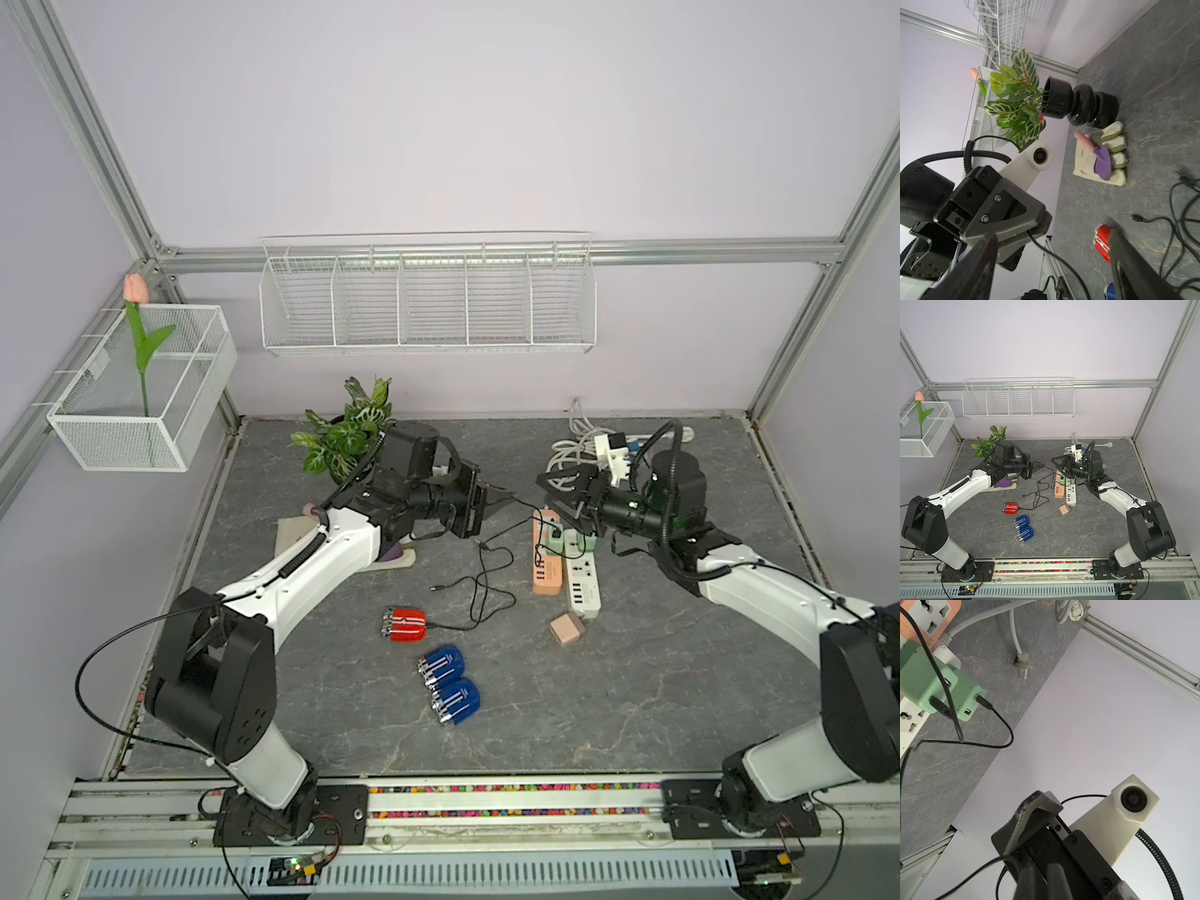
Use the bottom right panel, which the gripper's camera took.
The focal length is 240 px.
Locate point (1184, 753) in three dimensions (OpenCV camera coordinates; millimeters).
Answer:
(373, 8, 688)

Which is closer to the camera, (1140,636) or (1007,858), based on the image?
(1007,858)

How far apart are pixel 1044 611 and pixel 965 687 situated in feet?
0.923

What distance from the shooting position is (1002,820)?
2.388 feet

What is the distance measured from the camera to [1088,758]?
2.329 feet

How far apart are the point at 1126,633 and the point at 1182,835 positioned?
553 millimetres

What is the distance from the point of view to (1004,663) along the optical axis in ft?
1.380

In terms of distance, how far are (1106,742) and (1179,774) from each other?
212mm

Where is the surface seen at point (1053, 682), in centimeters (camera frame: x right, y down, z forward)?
(0.6, -19.4, 72.5)

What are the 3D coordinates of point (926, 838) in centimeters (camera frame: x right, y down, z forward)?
(-30.8, 20.7, 57.1)

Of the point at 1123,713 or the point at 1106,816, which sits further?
the point at 1123,713

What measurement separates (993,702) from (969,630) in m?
0.185

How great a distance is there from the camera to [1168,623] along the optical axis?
22.24 inches

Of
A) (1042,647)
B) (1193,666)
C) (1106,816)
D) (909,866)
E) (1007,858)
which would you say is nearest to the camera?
(1007,858)

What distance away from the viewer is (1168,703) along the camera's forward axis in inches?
27.47

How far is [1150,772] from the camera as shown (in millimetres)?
693

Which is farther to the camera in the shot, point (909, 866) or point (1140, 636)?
point (1140, 636)

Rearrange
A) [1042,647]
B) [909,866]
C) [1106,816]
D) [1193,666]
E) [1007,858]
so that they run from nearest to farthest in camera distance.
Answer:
[1007,858]
[1106,816]
[1042,647]
[909,866]
[1193,666]

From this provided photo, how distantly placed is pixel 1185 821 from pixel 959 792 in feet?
2.007

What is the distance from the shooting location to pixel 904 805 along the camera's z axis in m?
0.395

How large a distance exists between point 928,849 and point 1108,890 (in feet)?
2.003

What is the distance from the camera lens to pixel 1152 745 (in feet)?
2.283

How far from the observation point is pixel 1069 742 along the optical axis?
0.715 metres
